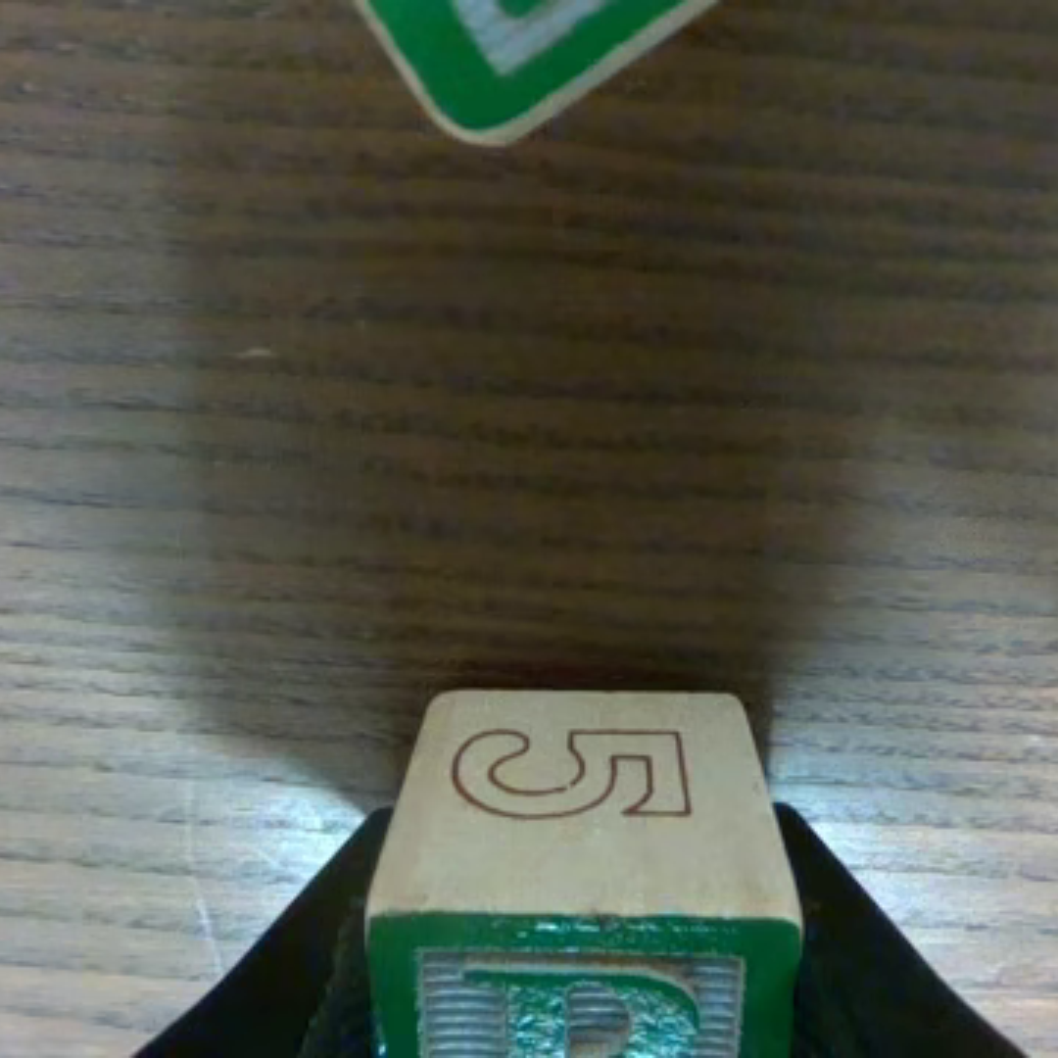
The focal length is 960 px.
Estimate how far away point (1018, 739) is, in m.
0.10
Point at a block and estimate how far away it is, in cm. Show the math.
Position in the image: (583, 891)
Endpoints: (377, 874), (789, 874)
Size in pixels = 789 − 377 = 412 px
Real size ≈ 3.2 cm
Distance = focal length × real size / size in pixels = 960 × 3.2 / 412 = 7.5 cm
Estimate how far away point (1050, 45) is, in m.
0.08
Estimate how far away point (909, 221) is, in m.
0.08
